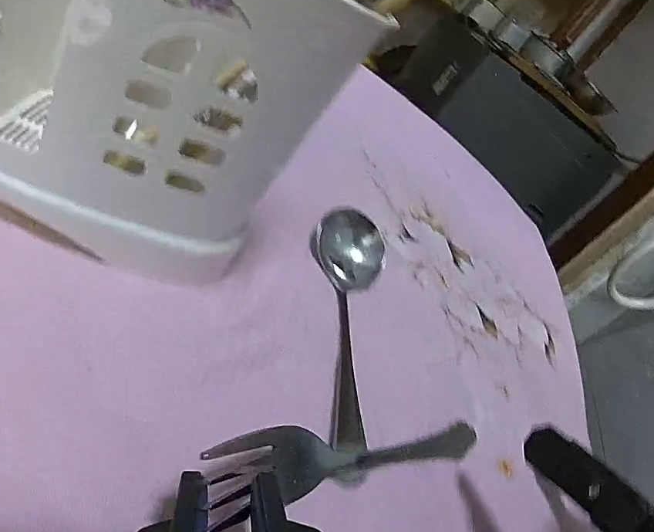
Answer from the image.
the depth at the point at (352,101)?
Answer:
The camera is 41.9 centimeters from the point at (352,101).
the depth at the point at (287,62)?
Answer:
The camera is 12.9 centimeters from the point at (287,62).
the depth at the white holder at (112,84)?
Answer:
The camera is 12.5 centimeters from the white holder at (112,84).
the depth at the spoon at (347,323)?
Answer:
The camera is 22.7 centimeters from the spoon at (347,323).
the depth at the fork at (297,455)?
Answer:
The camera is 15.8 centimeters from the fork at (297,455).
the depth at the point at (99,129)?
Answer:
The camera is 13.5 centimeters from the point at (99,129).
